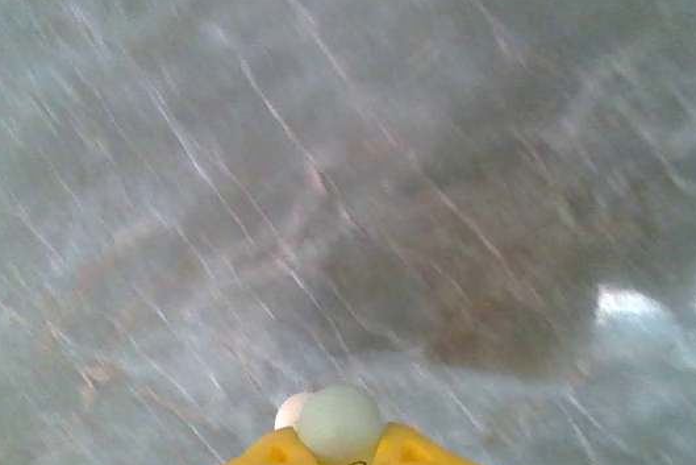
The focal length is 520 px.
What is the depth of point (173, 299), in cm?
12.3
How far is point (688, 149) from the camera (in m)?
0.07
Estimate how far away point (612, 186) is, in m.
0.08
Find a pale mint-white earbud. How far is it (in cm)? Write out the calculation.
Pixel: (341, 428)
Endpoints: (314, 452), (375, 404)
Span in the image = √((375 − 314)² + (452 − 404)²) = 78 px
Real span ≈ 1.3 cm
Distance = focal length × real span ÷ span in the image = 520 × 1.3 ÷ 78 = 8.7 cm
